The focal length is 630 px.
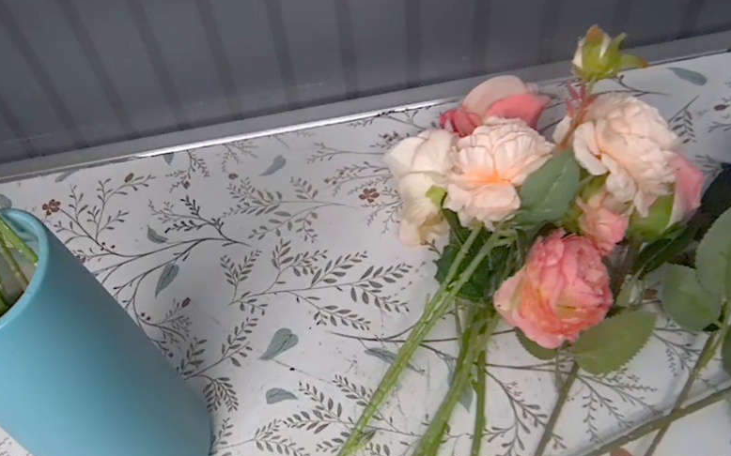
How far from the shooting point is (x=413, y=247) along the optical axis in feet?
1.644

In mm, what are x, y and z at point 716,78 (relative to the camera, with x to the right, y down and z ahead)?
(265, -104, 569)

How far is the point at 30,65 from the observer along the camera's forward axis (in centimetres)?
53.9

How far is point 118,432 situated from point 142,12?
34.2 cm

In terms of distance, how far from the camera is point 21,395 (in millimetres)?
255

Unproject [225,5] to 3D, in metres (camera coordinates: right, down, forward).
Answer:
(-0.118, -0.166, 0.522)

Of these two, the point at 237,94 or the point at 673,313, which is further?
the point at 237,94

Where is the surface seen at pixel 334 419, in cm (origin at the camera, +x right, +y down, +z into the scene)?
(-2.4, 12.4, 42.5)

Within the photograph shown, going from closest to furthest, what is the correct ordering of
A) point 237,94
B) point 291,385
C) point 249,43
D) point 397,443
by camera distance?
point 397,443
point 291,385
point 249,43
point 237,94

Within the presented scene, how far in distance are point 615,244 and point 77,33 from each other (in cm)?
44.3

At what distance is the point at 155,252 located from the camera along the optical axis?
0.523m

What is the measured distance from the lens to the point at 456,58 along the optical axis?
58.6cm

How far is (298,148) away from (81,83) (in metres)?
0.207

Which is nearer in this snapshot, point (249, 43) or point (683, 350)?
point (683, 350)

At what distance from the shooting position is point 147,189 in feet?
1.858

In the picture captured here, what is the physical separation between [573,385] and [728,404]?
8.5 centimetres

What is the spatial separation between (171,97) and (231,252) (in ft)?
0.533

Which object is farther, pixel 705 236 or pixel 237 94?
pixel 237 94

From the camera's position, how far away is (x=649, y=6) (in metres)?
0.572

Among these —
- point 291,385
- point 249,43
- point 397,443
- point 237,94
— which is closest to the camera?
point 397,443

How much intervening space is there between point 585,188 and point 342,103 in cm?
25.3

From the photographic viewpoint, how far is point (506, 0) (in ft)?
1.813

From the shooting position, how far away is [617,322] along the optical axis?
0.431 metres
